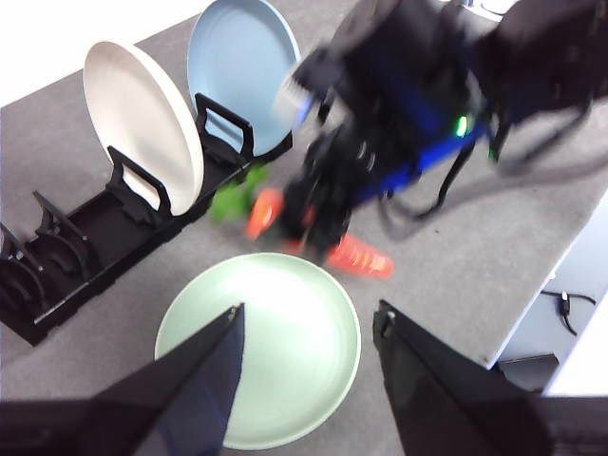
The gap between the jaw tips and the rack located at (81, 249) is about 44.6 centimeters.
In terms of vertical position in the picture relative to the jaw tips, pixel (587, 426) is further down.
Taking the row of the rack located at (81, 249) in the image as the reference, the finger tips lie below it.
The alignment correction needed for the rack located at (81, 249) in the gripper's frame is 26.2 centimeters to the left and 12.3 centimeters down.
